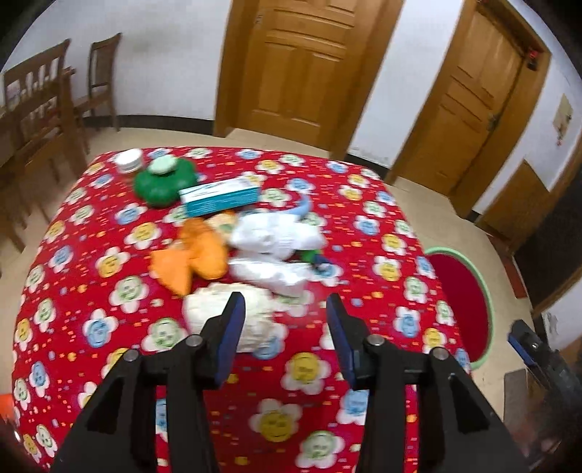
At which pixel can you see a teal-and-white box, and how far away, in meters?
(220, 196), 0.232 meters

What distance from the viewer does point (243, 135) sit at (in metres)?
1.561

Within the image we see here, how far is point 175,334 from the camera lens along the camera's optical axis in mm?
162

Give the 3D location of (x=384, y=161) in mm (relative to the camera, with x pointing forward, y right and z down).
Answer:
(1460, 700, -577)

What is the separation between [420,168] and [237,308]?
6.744 ft

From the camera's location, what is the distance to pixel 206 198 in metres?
0.225

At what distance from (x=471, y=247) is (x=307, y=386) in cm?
194.1

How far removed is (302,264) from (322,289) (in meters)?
0.045

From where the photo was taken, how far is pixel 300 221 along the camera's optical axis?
0.916 ft

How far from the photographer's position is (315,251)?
0.231 metres

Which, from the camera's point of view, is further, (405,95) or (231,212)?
(405,95)

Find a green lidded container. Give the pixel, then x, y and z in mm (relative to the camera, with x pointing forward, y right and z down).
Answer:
(159, 181), at (243, -163, -75)

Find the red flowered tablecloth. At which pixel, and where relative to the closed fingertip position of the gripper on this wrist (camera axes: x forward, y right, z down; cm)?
[108,291], offset (3.4, -17.7, 1.5)

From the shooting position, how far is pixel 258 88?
1359 mm

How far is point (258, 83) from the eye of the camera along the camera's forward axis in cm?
132.7

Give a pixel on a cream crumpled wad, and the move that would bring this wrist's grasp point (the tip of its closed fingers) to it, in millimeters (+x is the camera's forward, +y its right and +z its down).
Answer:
(259, 314), offset (22, -20, 18)

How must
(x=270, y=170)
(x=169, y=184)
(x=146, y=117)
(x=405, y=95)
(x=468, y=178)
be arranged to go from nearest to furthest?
(x=169, y=184)
(x=270, y=170)
(x=405, y=95)
(x=146, y=117)
(x=468, y=178)

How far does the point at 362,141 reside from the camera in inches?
54.12

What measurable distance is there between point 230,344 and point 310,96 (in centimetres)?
168.1

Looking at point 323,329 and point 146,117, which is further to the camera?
point 146,117

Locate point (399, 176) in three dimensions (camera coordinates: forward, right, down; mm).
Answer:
(1726, 968, -558)
